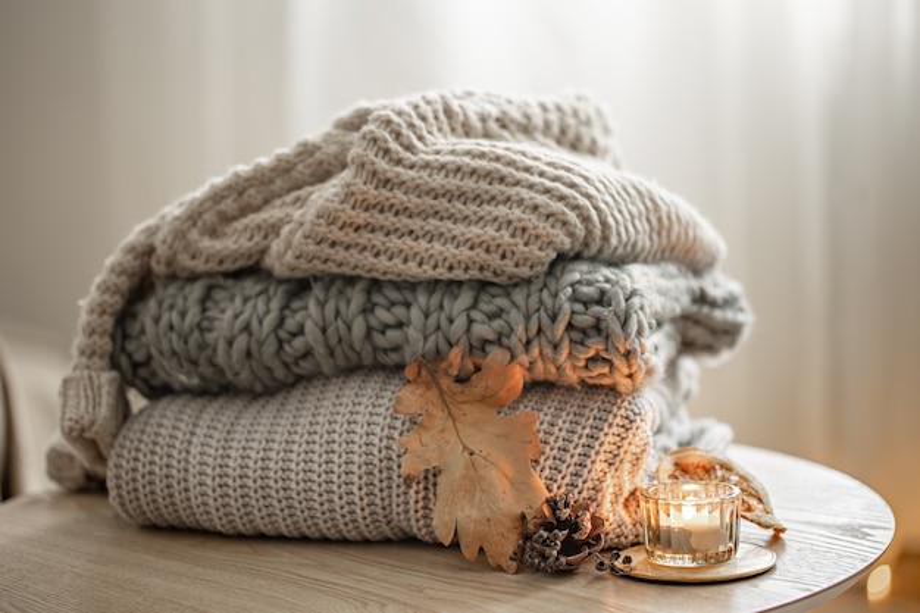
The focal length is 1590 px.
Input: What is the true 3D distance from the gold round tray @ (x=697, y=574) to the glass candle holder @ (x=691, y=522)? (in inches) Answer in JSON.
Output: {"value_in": 1.3}
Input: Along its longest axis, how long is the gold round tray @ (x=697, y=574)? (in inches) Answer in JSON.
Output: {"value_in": 3.7}
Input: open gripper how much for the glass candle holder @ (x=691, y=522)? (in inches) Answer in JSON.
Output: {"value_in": 2.2}
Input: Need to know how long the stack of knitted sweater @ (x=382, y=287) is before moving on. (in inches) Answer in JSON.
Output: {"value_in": 17.9}
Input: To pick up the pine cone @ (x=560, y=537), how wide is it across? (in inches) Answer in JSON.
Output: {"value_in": 1.8}
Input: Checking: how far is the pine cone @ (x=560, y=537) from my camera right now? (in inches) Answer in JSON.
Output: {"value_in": 38.0}
